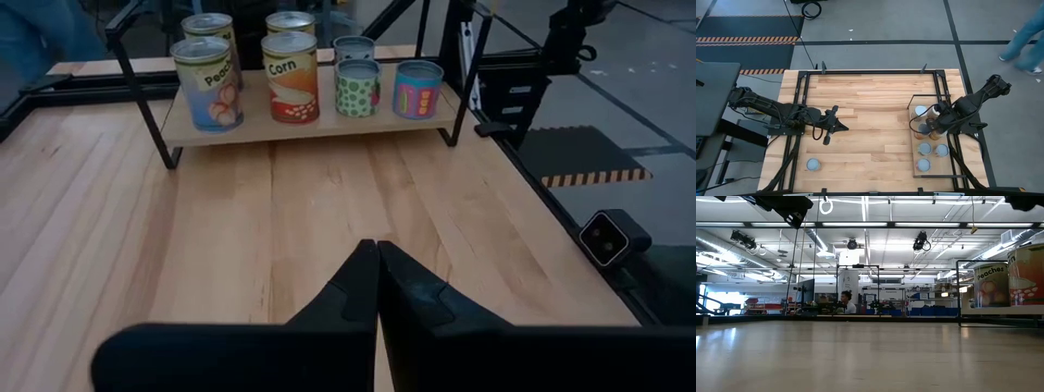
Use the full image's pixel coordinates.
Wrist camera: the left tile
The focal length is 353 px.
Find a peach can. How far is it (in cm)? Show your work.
Location: (207, 84)
Endpoints: (182, 90), (236, 77)
Apparent span = sqrt((236 - 182)^2 + (90 - 77)^2) = 56 px
Real span ≈ 6.7 cm
Distance from the camera = focal length * real span / apparent span = 353 * 6.7 / 56 = 42.2 cm
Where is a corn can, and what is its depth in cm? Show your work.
Location: (289, 74)
Endpoints: (288, 32), (293, 123)
Apparent span = sqrt((293 - 288)^2 + (123 - 32)^2) = 91 px
Real span ≈ 11.2 cm
Distance from the camera = focal length * real span / apparent span = 353 * 11.2 / 91 = 43.4 cm
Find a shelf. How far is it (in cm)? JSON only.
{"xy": [325, 117], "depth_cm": 49.7}
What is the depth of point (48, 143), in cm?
52.3
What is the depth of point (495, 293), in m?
0.35
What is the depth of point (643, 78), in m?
2.86
